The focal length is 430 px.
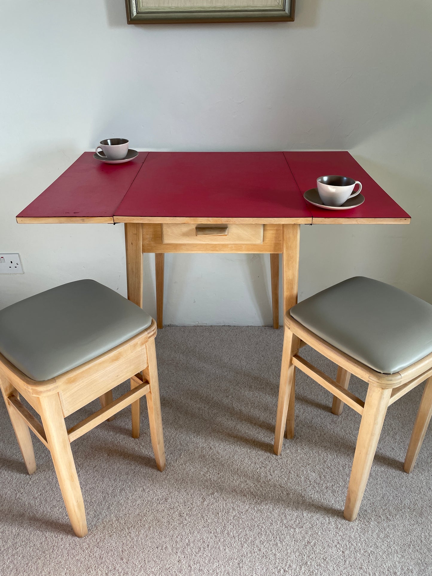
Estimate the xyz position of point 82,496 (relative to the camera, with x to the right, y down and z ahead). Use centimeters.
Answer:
(-38, 59, 120)

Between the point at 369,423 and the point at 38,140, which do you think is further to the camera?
the point at 38,140

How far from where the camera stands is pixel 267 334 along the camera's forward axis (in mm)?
2037

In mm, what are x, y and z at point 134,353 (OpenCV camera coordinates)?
(-219, 176, 1143)

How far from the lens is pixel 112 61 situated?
155 centimetres

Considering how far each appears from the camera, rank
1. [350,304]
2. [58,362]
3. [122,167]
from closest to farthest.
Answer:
[58,362]
[350,304]
[122,167]

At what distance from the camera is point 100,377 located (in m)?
1.09

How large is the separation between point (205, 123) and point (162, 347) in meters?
0.98

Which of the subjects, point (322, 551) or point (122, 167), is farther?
point (122, 167)

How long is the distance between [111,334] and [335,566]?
0.86 meters

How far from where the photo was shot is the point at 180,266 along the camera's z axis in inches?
77.0

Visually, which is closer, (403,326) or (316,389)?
(403,326)

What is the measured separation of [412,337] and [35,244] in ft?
5.21

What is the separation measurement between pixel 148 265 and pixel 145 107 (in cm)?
68

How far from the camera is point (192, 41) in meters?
1.52

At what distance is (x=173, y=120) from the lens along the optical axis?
1.63 m

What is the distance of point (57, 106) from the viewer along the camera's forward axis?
1618 millimetres

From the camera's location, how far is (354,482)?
1.18 metres

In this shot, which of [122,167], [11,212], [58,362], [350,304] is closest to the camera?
[58,362]

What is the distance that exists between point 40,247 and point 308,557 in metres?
1.58

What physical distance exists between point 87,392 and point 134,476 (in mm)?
462

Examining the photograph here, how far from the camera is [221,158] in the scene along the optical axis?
5.19 feet

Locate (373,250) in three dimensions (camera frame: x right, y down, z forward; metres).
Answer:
(0.70, -0.17, 1.90)
